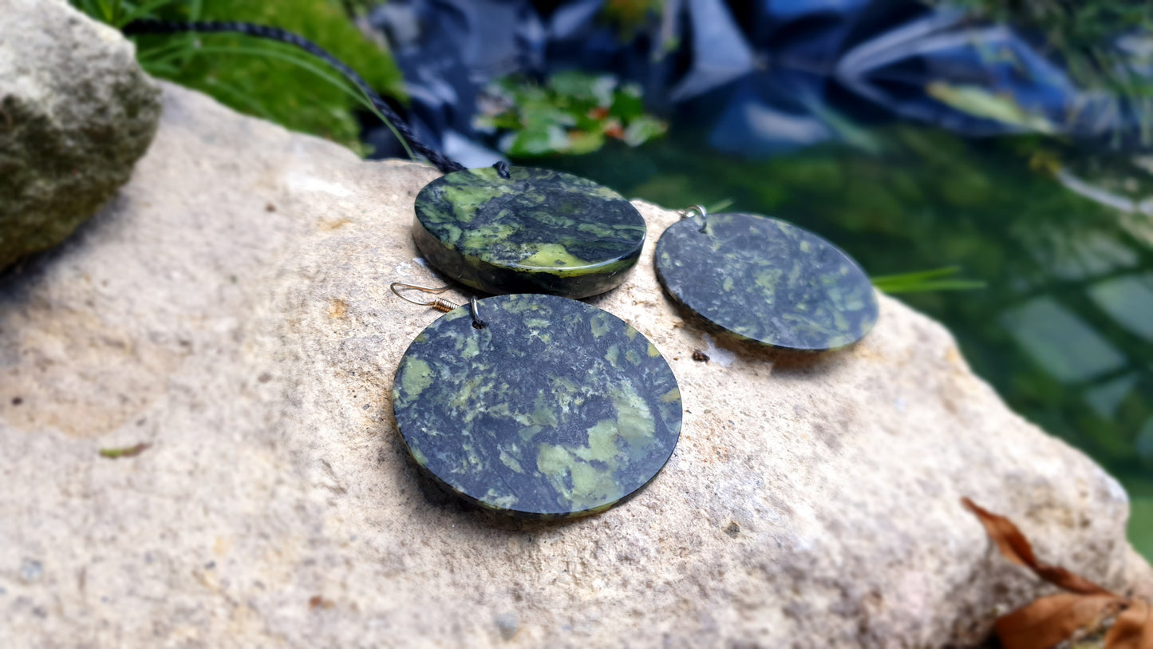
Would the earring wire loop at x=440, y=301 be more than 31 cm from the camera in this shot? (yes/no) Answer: no
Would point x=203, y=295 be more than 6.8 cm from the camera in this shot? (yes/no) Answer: yes
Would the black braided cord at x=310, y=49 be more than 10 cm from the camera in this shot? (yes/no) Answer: yes
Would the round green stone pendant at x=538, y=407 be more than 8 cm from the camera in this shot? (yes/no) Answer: yes
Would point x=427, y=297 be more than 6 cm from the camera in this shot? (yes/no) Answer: yes
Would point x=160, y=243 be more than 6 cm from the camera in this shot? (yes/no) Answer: yes
